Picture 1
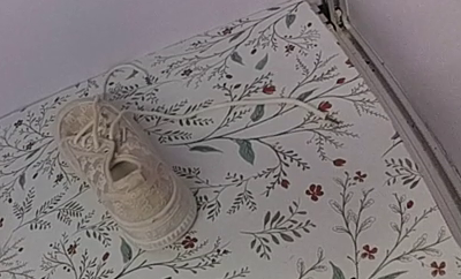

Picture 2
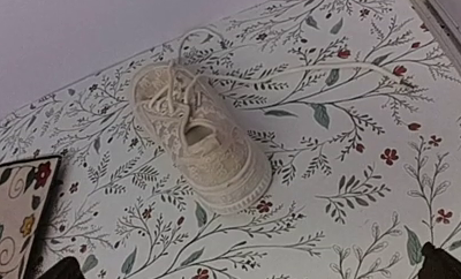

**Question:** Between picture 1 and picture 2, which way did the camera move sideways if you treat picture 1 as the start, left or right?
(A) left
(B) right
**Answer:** A

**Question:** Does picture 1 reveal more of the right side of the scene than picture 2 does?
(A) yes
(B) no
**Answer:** A

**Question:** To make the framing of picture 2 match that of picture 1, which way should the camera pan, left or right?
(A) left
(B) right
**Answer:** B

